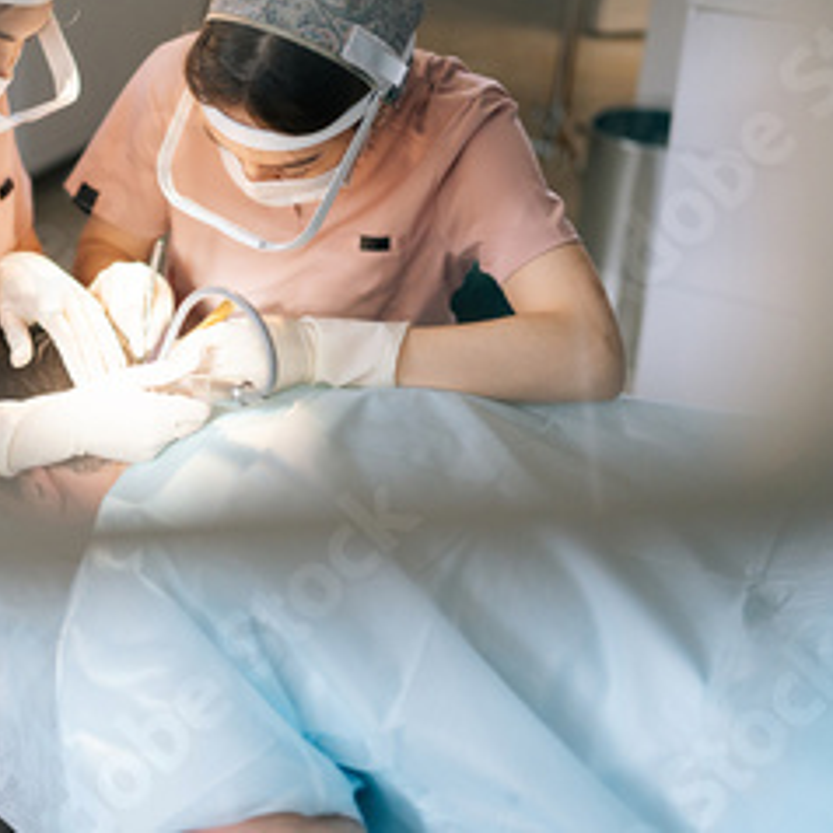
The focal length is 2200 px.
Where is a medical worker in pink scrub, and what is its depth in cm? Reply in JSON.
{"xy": [334, 190], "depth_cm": 194.3}
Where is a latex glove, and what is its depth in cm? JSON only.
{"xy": [85, 425], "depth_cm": 193.0}
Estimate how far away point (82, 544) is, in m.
1.884
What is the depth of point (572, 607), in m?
2.061
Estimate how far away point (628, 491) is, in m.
1.807
